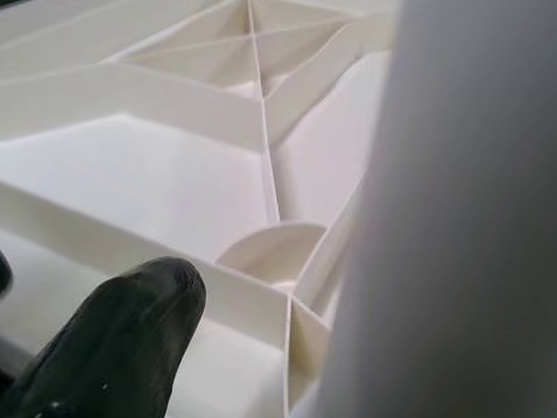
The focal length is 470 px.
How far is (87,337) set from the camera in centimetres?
6.6

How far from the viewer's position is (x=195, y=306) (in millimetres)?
87

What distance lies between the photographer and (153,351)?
0.235 ft

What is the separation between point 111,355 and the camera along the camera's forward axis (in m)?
0.065

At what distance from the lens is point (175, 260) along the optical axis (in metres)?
0.096

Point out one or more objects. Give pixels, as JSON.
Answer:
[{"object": "leg", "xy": [507, 229]}]

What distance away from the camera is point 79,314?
0.071m

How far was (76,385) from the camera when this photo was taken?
6.0 centimetres

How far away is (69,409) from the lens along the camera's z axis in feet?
0.191
